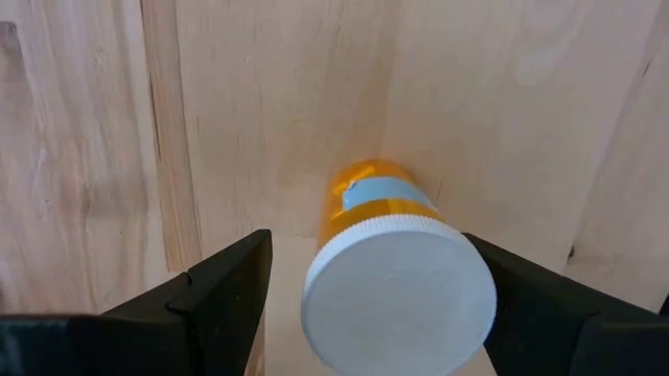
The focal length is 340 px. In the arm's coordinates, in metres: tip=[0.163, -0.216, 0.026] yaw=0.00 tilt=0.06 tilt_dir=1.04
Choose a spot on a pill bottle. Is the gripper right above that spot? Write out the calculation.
Pill bottle: at (392, 277)
Spot straight below the gripper: (367, 250)
Gap right in the picture ≈ 0.000 m
Gap up in the picture ≈ 0.013 m, after correcting for the viewing angle (in raw pixels, the point is below the landing spot)
Picture right, in the arm's axes = (cos(yaw), sin(yaw)) = (cos(0.00), sin(0.00)) = (1.000, 0.000)
Picture up, in the arm's axes = (-sin(yaw), cos(yaw)) = (0.000, 1.000)
Move = gap right · picture right + gap up · picture up = 0.000 · (1.000, 0.000) + 0.013 · (0.000, 1.000) = (0.000, 0.013) m
Target = tip + move = (0.163, -0.216) + (0.000, 0.013) = (0.163, -0.203) m
Distance to move = √(0.000² + 0.013²) = 0.013 m
Lined up (within 0.02 m)? 0.013 < 0.02, so yes
